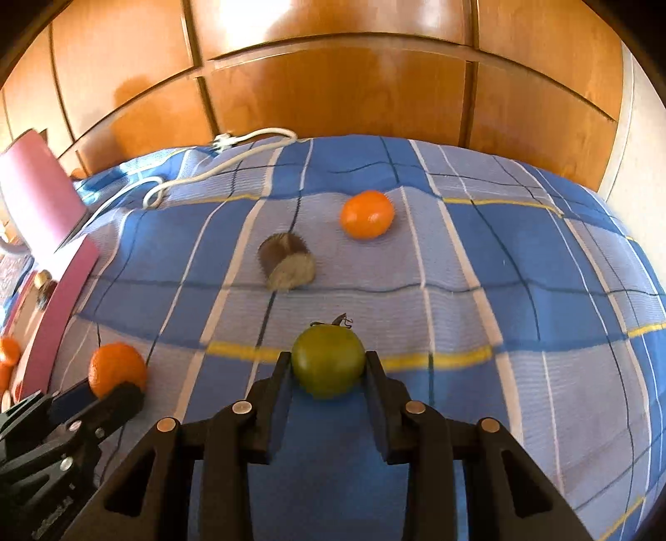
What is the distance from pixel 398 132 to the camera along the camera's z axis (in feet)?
1.031

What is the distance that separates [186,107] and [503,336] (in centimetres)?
48.3

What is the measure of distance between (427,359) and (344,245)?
0.099 metres

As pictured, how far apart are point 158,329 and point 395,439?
0.528 feet

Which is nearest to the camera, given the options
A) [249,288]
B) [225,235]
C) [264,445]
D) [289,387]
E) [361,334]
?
[264,445]

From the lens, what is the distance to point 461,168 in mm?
248

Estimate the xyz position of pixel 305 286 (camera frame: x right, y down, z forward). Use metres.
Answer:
(-0.014, -0.002, 0.162)

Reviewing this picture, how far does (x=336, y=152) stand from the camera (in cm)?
26.8

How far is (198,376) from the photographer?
12.6cm

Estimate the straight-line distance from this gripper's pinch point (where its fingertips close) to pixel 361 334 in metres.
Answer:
0.022

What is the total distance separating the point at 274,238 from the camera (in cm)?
15.2

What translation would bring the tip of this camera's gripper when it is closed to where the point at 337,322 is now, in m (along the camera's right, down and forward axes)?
(0.005, -0.019, 0.011)

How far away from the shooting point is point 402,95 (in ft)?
0.882

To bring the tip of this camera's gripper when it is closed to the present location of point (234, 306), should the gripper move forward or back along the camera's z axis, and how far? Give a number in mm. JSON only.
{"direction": "forward", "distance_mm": 27}

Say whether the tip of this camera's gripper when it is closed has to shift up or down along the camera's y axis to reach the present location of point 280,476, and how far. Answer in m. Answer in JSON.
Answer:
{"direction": "down", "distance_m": 0.046}

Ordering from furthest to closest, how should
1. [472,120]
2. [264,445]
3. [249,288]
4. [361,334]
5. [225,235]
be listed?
[472,120] > [225,235] > [249,288] > [361,334] > [264,445]

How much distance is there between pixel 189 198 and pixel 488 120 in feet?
1.406

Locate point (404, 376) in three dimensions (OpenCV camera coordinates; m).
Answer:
(0.038, 0.042, 0.118)

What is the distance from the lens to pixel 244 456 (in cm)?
6.1

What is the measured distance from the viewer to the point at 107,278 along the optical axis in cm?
18.7

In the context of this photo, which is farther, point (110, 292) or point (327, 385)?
point (110, 292)

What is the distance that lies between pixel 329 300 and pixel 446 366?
7.7 centimetres

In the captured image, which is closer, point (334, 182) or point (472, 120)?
point (334, 182)

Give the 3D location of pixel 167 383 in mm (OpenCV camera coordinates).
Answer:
(-95, 55, 123)

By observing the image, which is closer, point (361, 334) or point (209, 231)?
point (361, 334)

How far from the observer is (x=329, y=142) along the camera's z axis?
0.287 meters

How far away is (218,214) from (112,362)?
0.162 m
